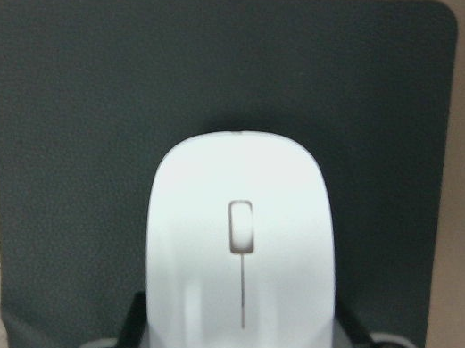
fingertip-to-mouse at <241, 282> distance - 1.2 in.
